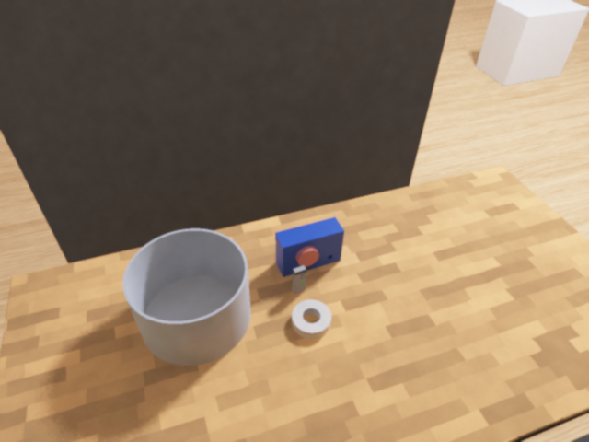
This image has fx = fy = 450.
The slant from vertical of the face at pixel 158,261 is 1°.
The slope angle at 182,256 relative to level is 89°.
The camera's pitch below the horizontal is 43°.
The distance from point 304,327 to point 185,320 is 8.4 inches.
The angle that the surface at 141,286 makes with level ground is 89°.
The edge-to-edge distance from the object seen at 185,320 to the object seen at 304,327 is 2.9 inches.
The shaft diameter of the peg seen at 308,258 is 1.7 inches.
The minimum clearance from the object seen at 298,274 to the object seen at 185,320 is 3.3 inches.
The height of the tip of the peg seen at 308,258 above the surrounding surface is 0.5 inches.
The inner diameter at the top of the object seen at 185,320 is 7.4 inches.
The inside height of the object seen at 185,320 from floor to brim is 4.7 inches.
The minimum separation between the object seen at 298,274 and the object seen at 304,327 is 1.3 inches.
